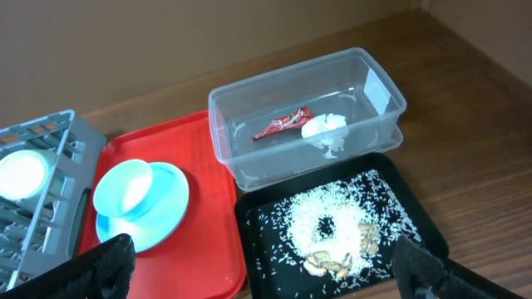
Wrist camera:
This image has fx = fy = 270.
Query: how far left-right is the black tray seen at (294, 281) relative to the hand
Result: right 4.4 centimeters
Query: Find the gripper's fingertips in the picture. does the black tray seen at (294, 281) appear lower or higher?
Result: lower
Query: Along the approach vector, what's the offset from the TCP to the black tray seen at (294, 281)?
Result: 20.7 centimeters
